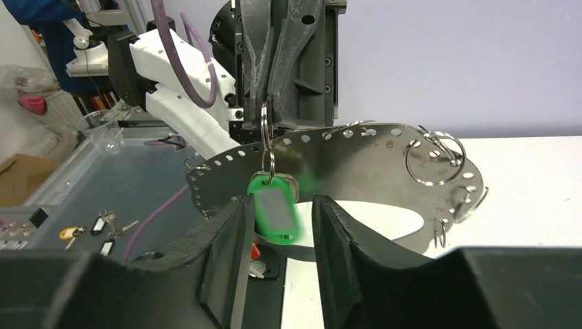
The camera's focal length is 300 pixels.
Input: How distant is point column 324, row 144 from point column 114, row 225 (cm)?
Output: About 57.5 cm, straight-line.
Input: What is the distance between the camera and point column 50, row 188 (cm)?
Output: Looks like 66.6 cm.
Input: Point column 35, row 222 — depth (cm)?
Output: About 58.2 cm.
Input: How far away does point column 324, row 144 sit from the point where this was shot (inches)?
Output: Point column 324, row 144 sits about 5.7 in away.
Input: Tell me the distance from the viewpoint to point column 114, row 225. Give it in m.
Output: Close to 0.576 m.
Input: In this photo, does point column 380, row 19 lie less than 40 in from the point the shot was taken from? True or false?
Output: true
